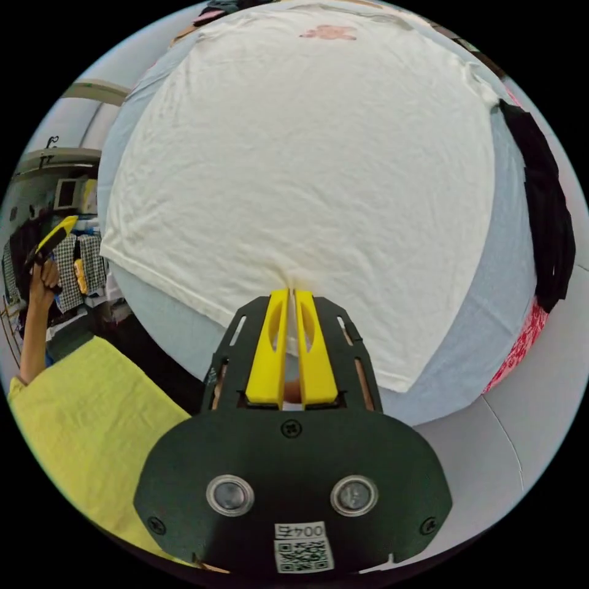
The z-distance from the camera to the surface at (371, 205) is 7.6 inches.
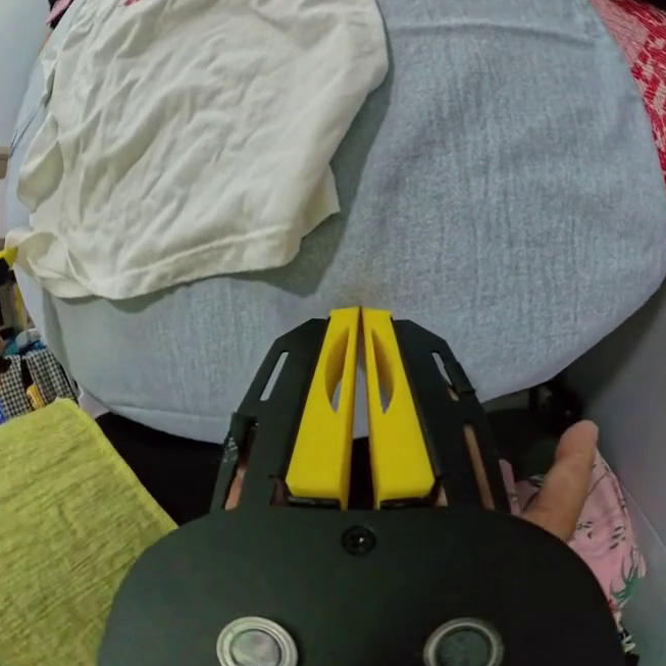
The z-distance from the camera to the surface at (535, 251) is 7.6 inches.
